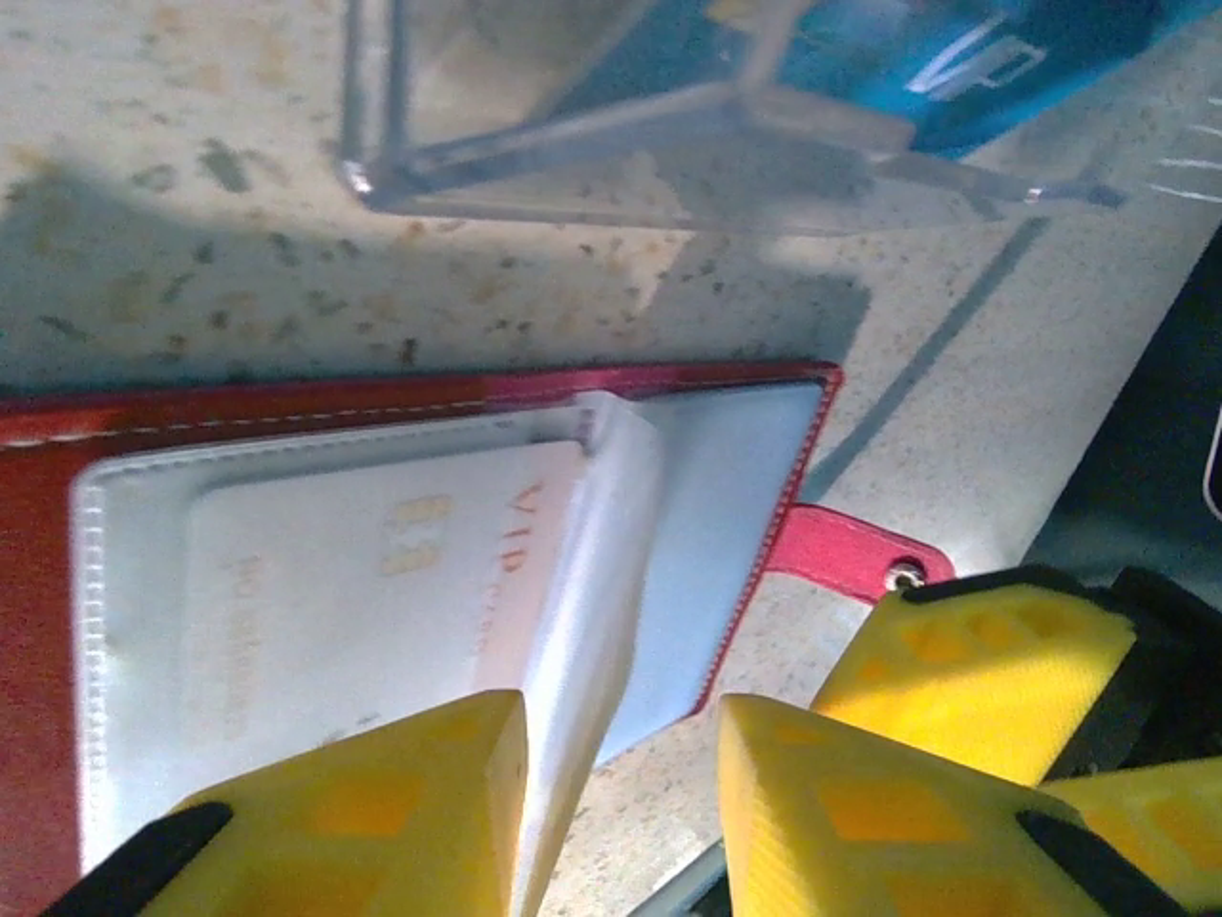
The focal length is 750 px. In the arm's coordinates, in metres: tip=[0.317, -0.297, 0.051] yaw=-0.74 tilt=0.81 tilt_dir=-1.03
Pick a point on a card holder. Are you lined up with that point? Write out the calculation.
Card holder: at (41, 575)
Spot straight below the gripper: (480, 599)
Offset right in the picture ≈ -0.042 m
Offset up in the picture ≈ 0.034 m
Picture right, in the arm's axes = (cos(yaw), sin(yaw)) = (cos(-0.74), sin(-0.74)) = (0.738, -0.674)
Picture up, in the arm's axes = (-sin(yaw), cos(yaw)) = (0.674, 0.738)
Move = offset right · picture right + offset up · picture up = -0.042 · (0.738, -0.674) + 0.034 · (0.674, 0.738) = (-0.008, 0.053) m
Goal = tip + move = (0.317, -0.297) + (-0.008, 0.053) = (0.309, -0.244) m
Length of the move = √((-0.008)² + 0.053²) = 0.054 m
Lined up (within 0.02 m)? 0.054 ≥ 0.02, so no
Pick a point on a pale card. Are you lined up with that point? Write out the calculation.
Pale card: at (361, 575)
Spot straight below the gripper: (480, 599)
Offset right in the picture ≈ -0.016 m
Offset up in the picture ≈ 0.017 m
Picture right, in the arm's axes = (cos(yaw), sin(yaw)) = (cos(-0.74), sin(-0.74)) = (0.738, -0.674)
Picture up, in the arm's axes = (-sin(yaw), cos(yaw)) = (0.674, 0.738)
Move = offset right · picture right + offset up · picture up = -0.016 · (0.738, -0.674) + 0.017 · (0.674, 0.738) = (0.000, 0.023) m
Goal = tip + move = (0.317, -0.297) + (0.000, 0.023) = (0.317, -0.274) m
Length of the move = √(0.000² + 0.023²) = 0.023 m
Lined up (within 0.02 m)? 0.023 ≥ 0.02, so no
